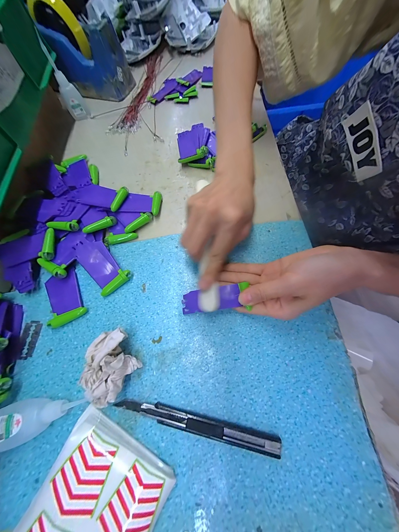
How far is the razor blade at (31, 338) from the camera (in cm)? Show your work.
Edges: (35, 320), (22, 360)
True size ≈ 4.9 cm
Size in pixels = √((35 − 22)² + (360 − 320)²) = 42 px
Focal length ≈ 170 px
Depth = focal length × true size / size in pixels = 170 × 4.9 / 42 = 19.8 cm
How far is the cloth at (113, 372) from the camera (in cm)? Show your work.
Edges: (127, 336), (84, 391)
True size ≈ 7.2 cm
Size in pixels = √((127 − 84)² + (391 − 336)²) = 70 px
Depth = focal length × true size / size in pixels = 170 × 7.2 / 70 = 17.5 cm
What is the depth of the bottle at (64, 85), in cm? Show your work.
Edges: (34, 28), (90, 112)
True size ≈ 18.1 cm
Size in pixels = √((90 − 34)² + (112 − 28)²) = 101 px
Depth = focal length × true size / size in pixels = 170 × 18.1 / 101 = 30.5 cm
